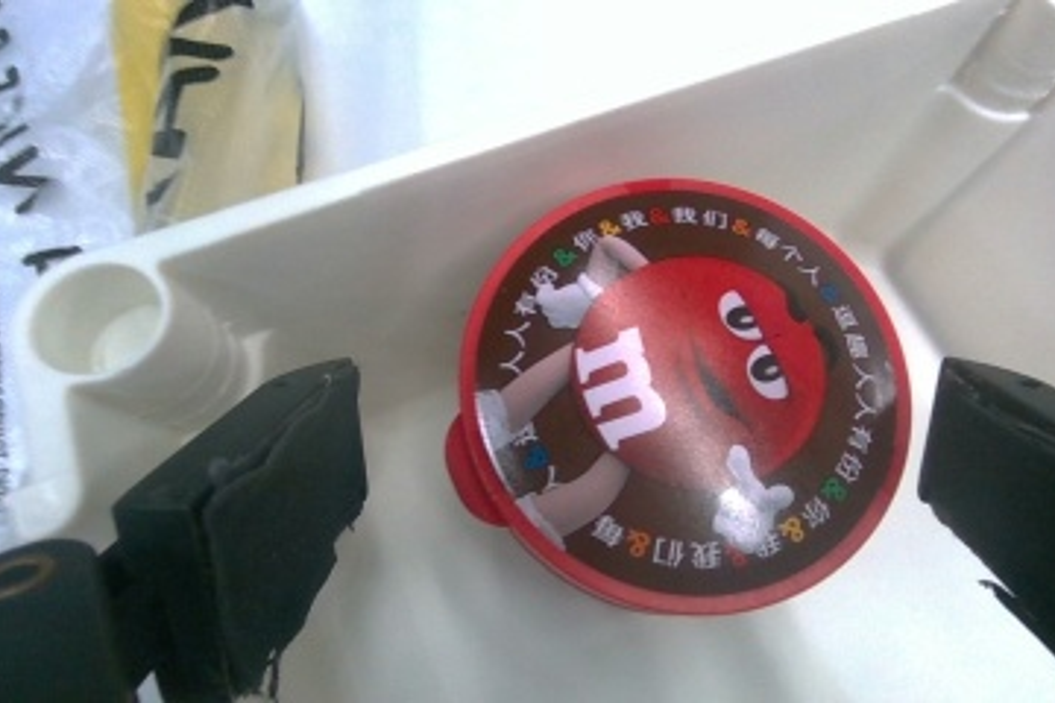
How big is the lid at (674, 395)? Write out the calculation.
Physical size ≈ 6.2 cm
Endpoints: (461, 361), (906, 433)
Size in pixels = √((906 − 461)² + (433 − 361)²) = 451 px
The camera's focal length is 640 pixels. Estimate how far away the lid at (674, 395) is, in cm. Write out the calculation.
Distance from the camera = focal length × physical size ÷ size in pixels = 640 × 6.2 ÷ 451 = 8.8 cm
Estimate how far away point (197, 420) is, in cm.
9.6
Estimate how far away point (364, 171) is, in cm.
9.0
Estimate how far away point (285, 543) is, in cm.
6.7
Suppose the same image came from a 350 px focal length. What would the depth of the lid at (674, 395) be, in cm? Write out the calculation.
Distance from the camera = focal length × physical size ÷ size in pixels = 350 × 6.2 ÷ 451 = 4.8 cm
